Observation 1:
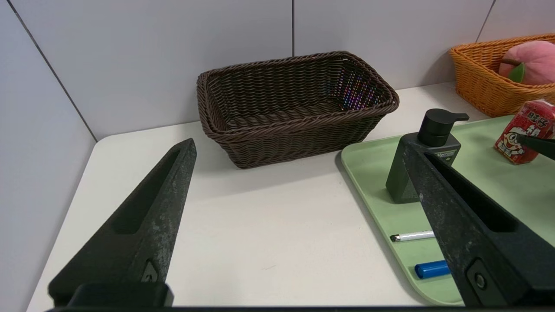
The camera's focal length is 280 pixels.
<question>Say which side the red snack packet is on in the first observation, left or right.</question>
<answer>right</answer>
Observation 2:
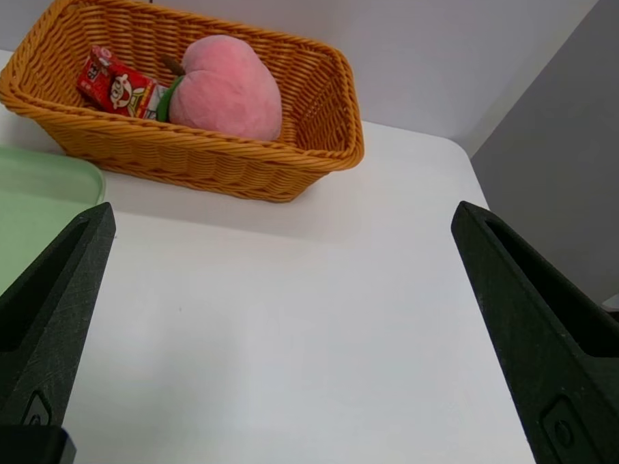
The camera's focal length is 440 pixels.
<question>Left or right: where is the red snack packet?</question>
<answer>left</answer>
